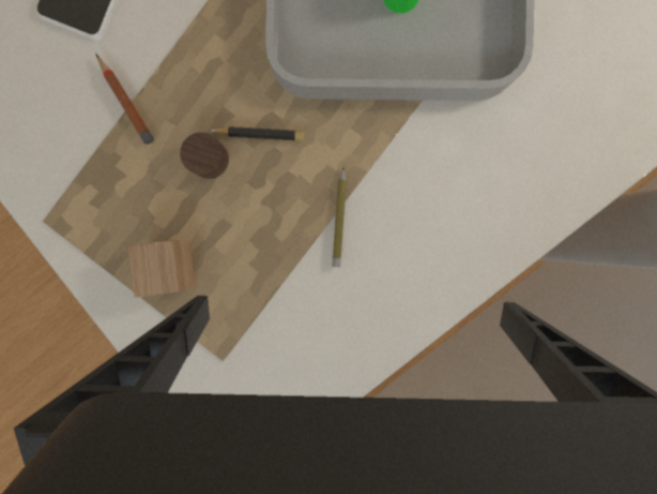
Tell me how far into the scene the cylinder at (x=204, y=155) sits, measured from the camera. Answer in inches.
That's 14.6 inches.
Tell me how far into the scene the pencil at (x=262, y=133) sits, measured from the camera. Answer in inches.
That's 15.3 inches.
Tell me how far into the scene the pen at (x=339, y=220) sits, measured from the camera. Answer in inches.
That's 15.3 inches.
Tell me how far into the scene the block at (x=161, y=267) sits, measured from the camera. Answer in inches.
That's 14.1 inches.
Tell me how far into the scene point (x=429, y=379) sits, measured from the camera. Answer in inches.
That's 35.6 inches.
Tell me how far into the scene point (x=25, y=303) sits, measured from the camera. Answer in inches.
That's 41.2 inches.
